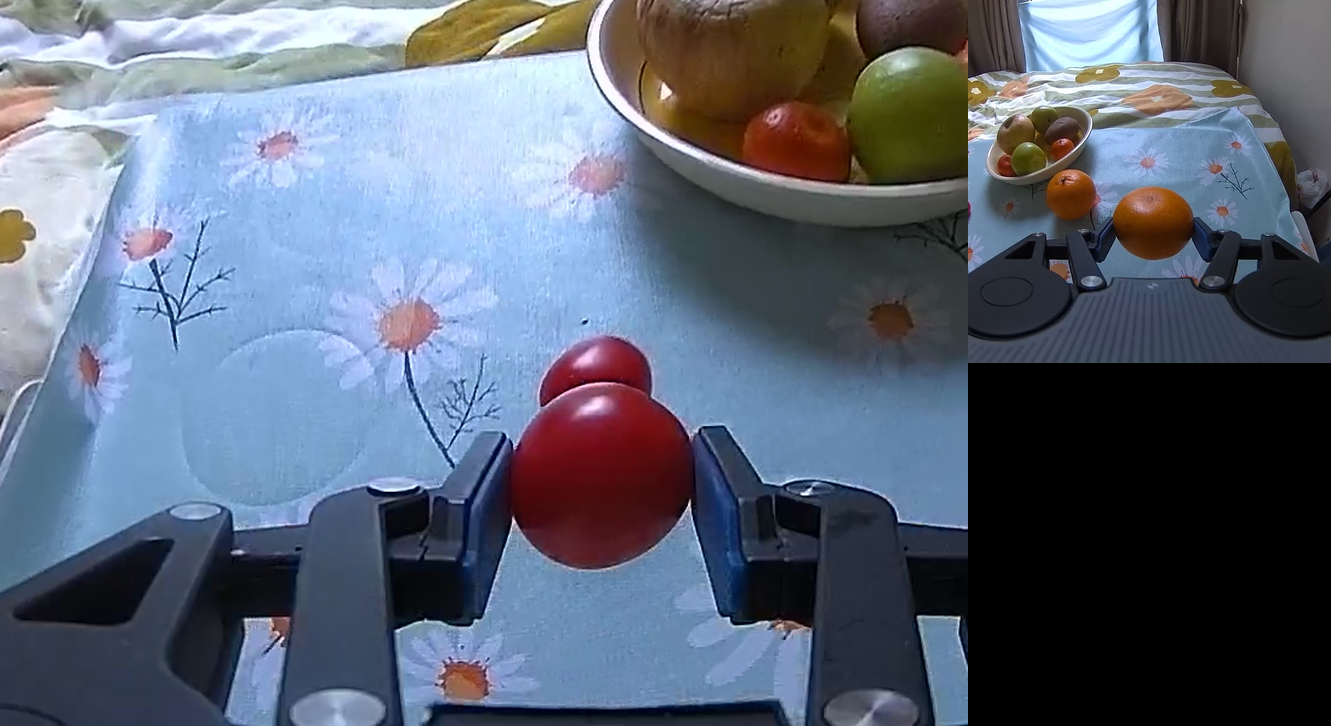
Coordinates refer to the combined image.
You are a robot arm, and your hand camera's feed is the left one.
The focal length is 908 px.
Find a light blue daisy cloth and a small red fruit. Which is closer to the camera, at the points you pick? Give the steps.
Light blue daisy cloth: at (375, 233), depth ~ 33.7 cm
Small red fruit: at (602, 476), depth ~ 13.6 cm
Compare the depths: 13.6 < 33.7
Closer to the camera: small red fruit
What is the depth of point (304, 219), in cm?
34.6
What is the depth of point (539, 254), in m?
0.32
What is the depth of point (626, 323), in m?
0.30
